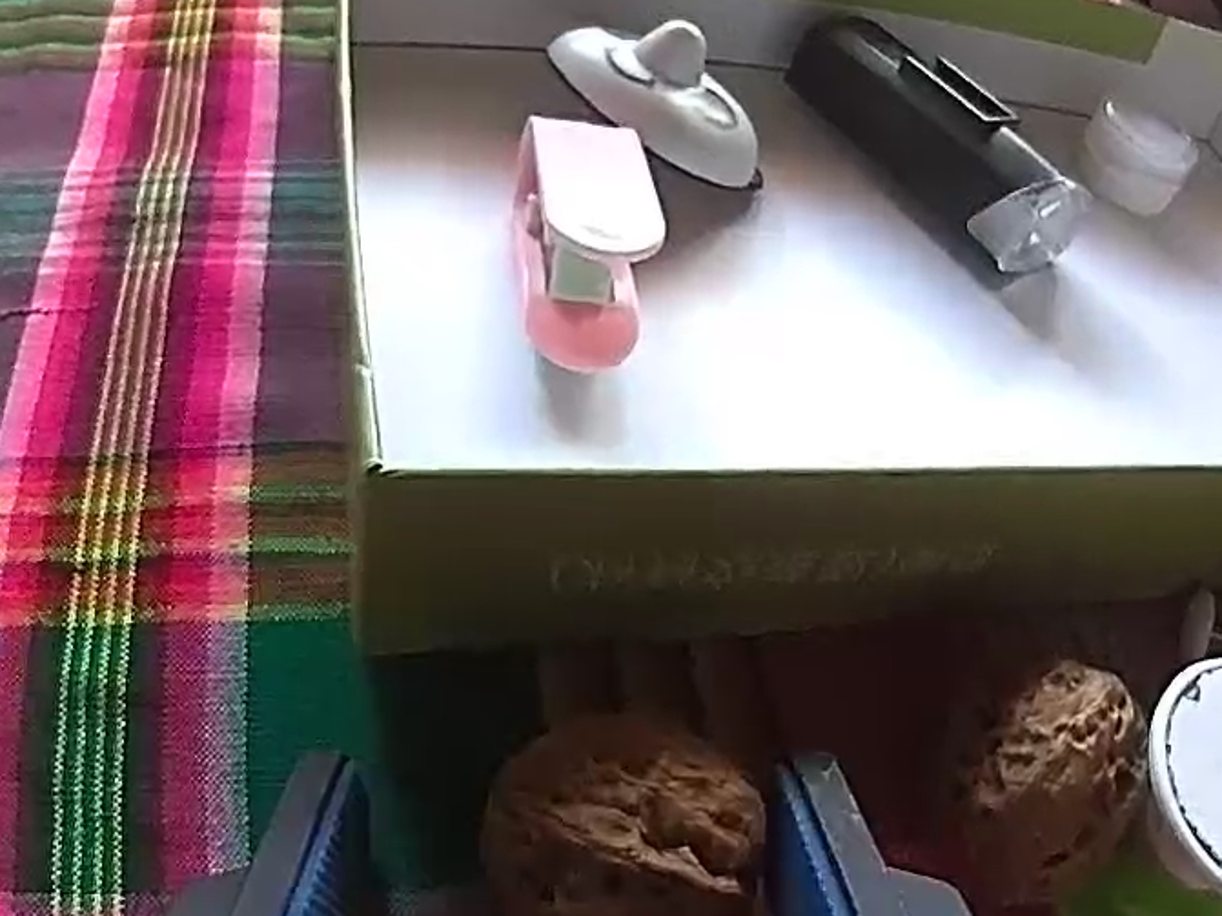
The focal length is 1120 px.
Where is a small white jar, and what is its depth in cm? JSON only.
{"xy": [1142, 153], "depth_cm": 22.7}
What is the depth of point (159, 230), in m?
0.18
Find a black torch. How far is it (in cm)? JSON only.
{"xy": [938, 144], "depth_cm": 20.5}
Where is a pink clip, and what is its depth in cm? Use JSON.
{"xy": [587, 244], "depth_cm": 15.3}
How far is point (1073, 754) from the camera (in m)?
0.12
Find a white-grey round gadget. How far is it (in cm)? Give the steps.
Pixel: (656, 99)
Endpoints: (602, 28), (762, 177)
Apparent size = √((762 - 602)² + (177 - 28)²) = 219 px
Actual size ≈ 4.0 cm
Depth = focal length · actual size / apparent size = 1120 · 4.0 / 219 = 20.5 cm
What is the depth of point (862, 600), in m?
0.14
